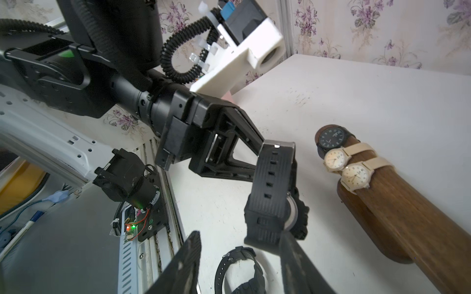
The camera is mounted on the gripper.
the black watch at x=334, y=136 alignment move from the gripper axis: 0.158 m to the right / 0.020 m down
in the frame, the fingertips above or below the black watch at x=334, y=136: below
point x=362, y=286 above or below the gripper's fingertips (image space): below
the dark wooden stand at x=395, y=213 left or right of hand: right
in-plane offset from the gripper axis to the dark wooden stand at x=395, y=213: 0.181 m to the right / 0.062 m down
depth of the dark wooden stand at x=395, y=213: 0.190 m
